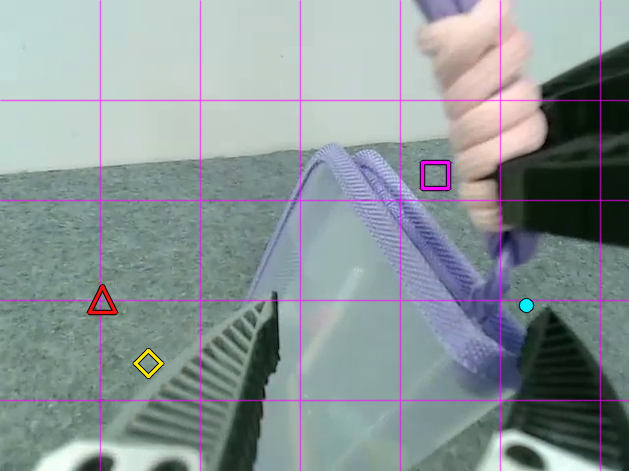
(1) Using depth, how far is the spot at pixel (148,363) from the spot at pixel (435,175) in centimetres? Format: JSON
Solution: {"estimate_cm": 49.8}
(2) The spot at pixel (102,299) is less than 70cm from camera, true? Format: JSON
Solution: {"estimate": true}
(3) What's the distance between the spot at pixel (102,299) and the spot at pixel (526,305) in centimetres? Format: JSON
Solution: {"estimate_cm": 40.8}
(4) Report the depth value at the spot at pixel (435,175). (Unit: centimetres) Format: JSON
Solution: {"estimate_cm": 67.1}
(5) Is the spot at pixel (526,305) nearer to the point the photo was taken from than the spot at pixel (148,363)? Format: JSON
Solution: {"estimate": false}
